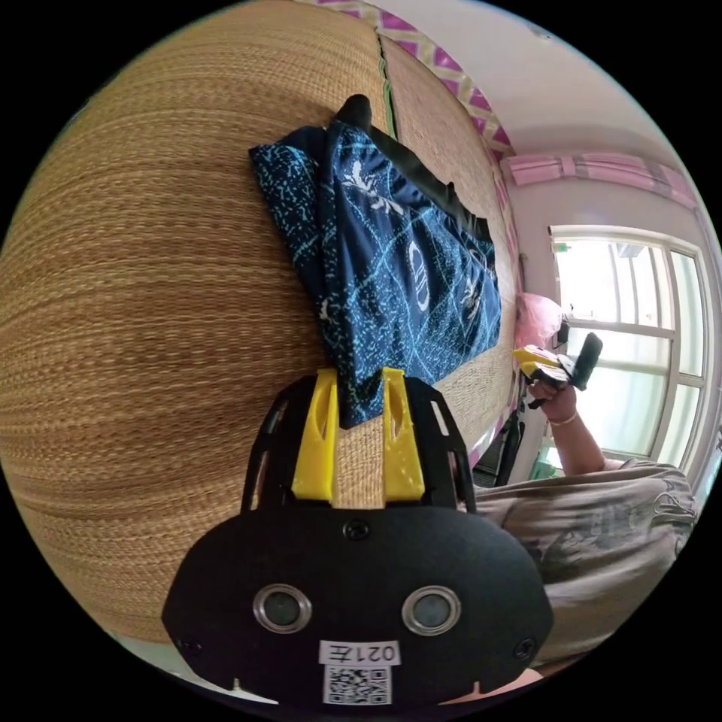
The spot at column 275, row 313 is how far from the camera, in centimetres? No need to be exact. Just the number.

13

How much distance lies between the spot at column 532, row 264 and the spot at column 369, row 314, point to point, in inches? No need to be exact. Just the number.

75

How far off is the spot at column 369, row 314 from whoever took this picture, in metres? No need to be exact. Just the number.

0.15

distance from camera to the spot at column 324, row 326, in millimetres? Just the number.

143

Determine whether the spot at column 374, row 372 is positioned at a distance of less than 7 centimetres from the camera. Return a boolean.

false

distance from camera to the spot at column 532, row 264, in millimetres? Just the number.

1264

